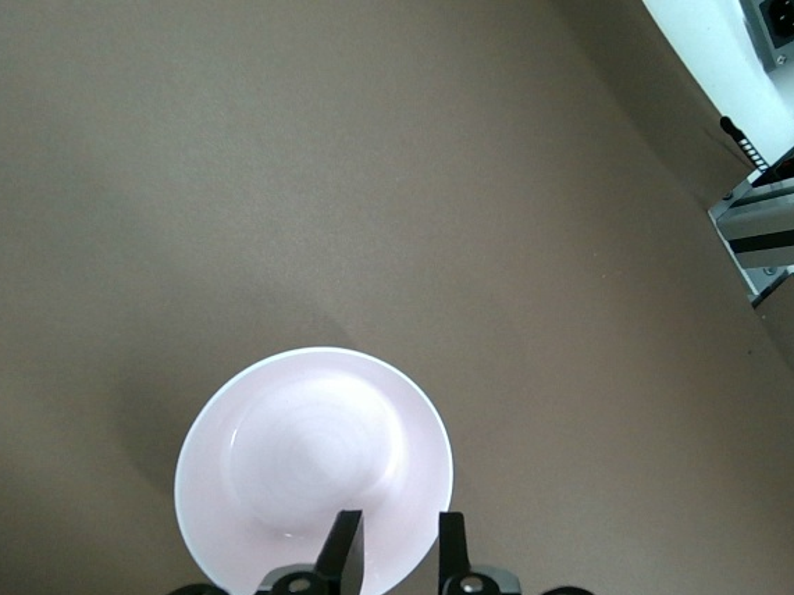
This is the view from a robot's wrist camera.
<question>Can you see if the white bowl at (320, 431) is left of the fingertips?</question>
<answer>yes</answer>
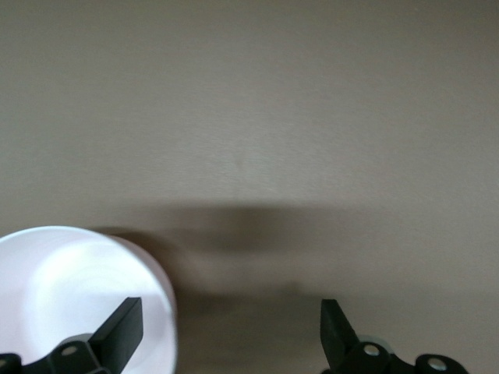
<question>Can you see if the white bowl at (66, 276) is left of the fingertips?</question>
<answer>yes</answer>
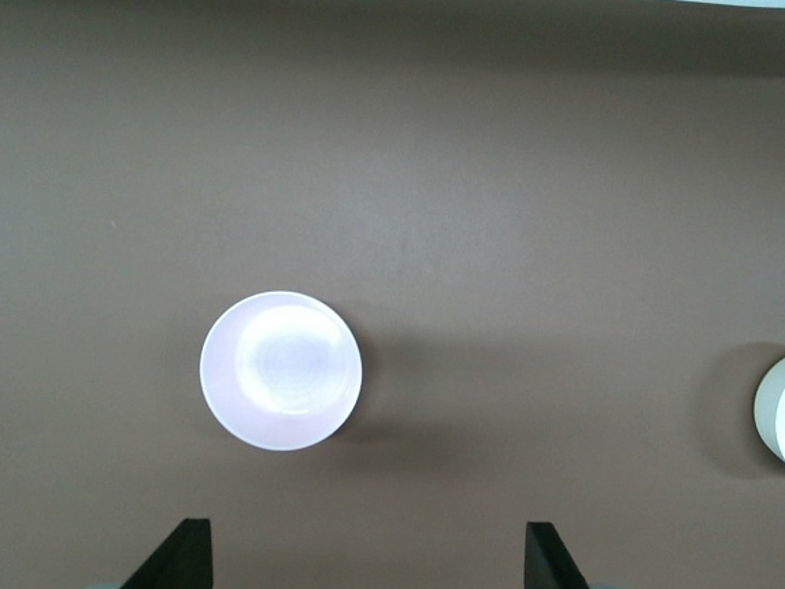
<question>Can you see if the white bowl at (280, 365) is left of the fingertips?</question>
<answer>yes</answer>
